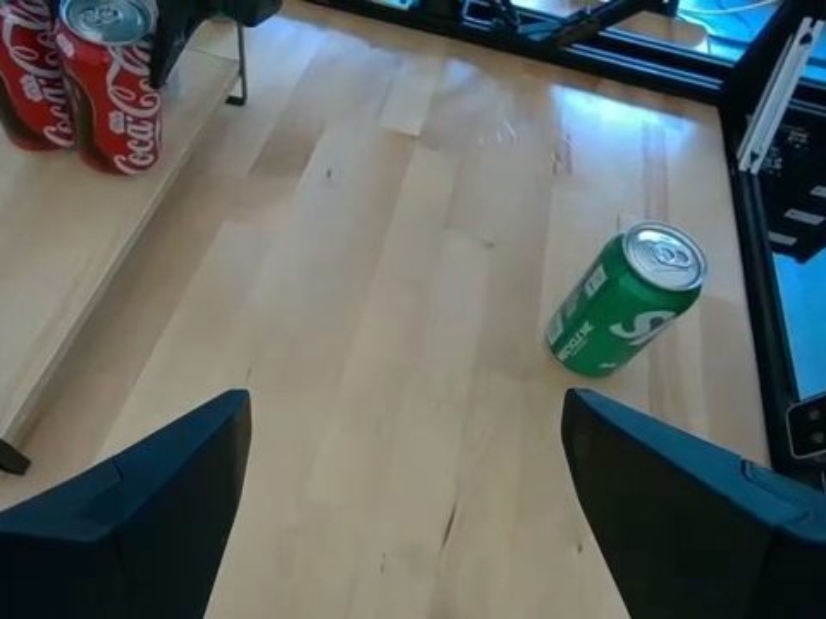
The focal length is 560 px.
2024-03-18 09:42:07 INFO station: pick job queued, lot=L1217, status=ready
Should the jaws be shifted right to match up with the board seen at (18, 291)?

no

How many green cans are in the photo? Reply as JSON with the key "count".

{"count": 1}

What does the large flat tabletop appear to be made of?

Light-coloured wood

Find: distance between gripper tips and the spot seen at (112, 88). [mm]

It measures 348 millimeters.

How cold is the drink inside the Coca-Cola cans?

Can't tell from the photo

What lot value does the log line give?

The log line gives the lot as L1217.

